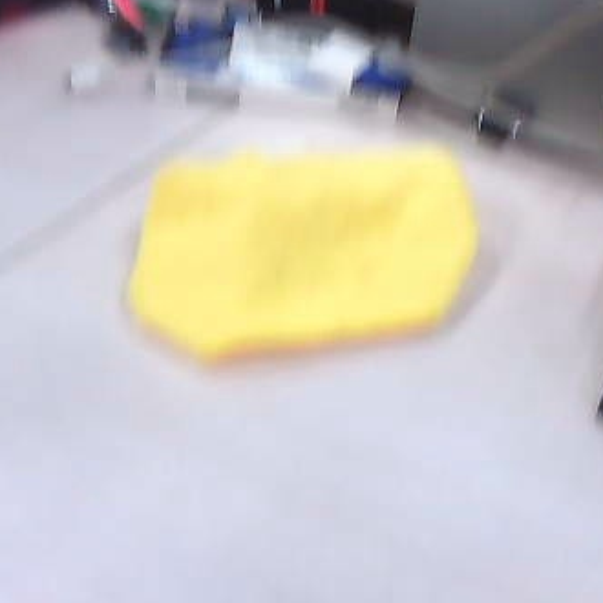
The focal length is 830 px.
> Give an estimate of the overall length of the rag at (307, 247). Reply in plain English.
Judging from the image, the rag at (307, 247) is about 8.1 inches long.
